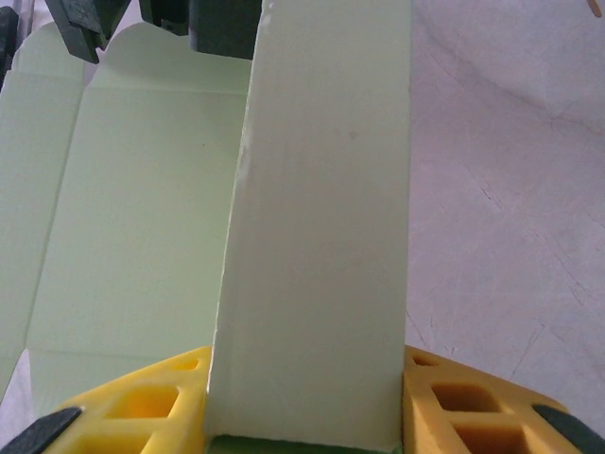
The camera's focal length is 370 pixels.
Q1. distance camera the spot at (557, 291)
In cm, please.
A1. It's 19.9cm away.

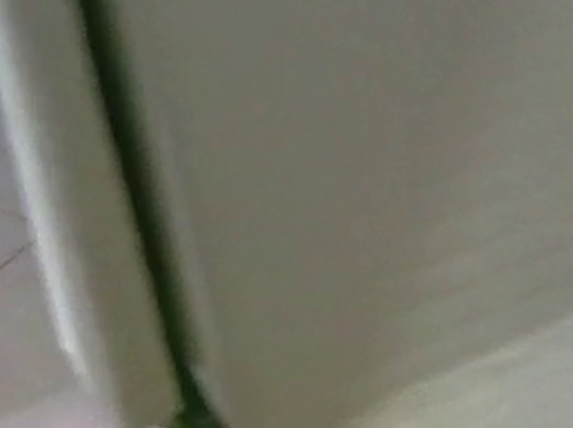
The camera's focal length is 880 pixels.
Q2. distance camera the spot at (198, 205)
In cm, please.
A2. It's 7.0cm away.

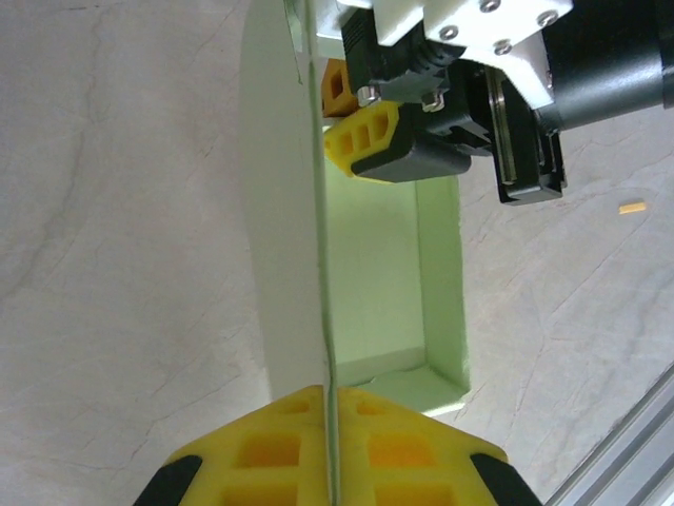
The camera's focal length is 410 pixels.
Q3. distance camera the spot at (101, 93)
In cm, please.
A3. It's 25.1cm away.

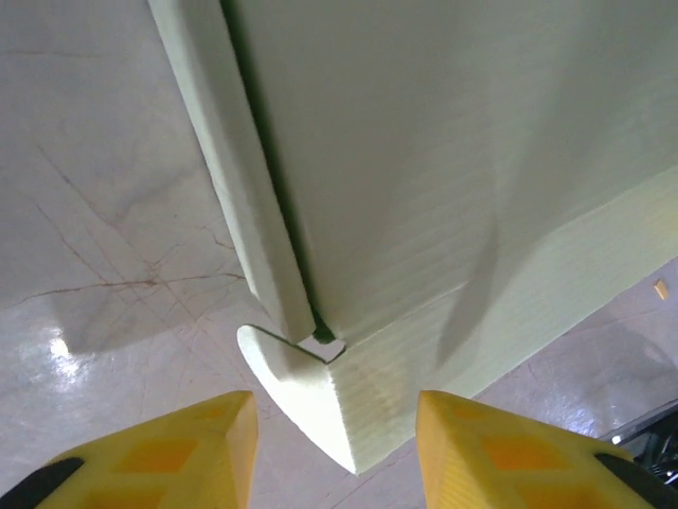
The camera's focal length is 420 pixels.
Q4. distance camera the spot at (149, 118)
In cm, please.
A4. It's 9.1cm away.

